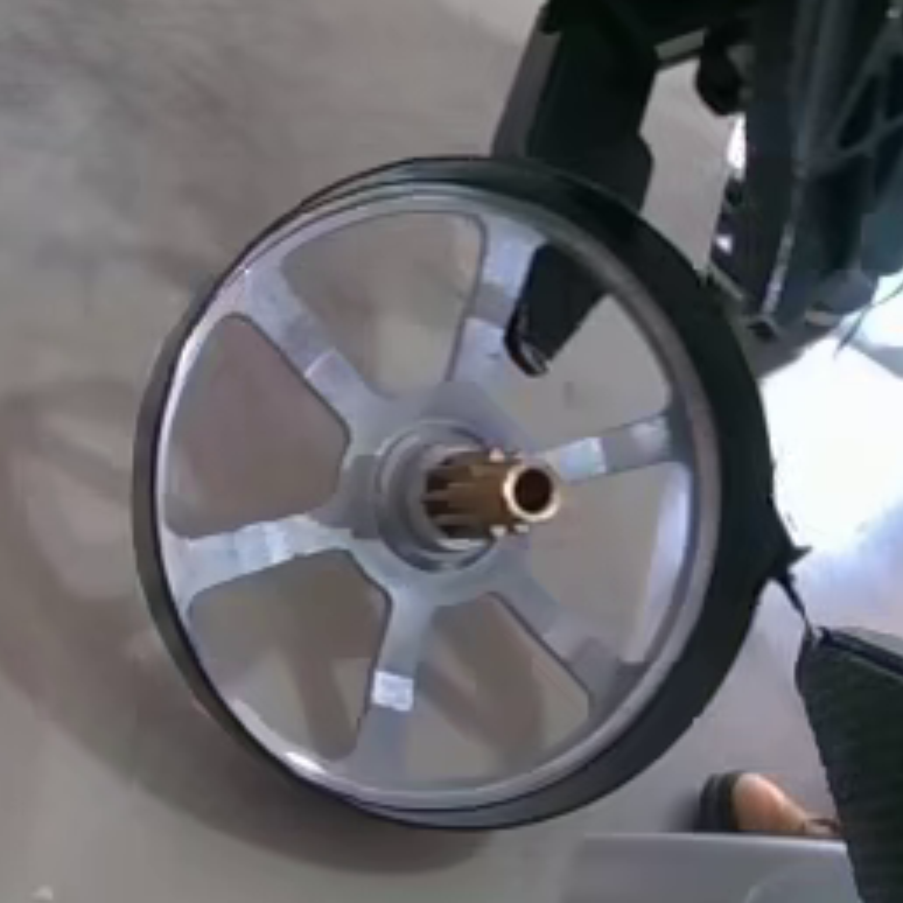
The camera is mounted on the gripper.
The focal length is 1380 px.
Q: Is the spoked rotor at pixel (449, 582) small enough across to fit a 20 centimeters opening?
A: Yes.
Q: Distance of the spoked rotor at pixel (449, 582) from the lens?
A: 20.1 centimeters.
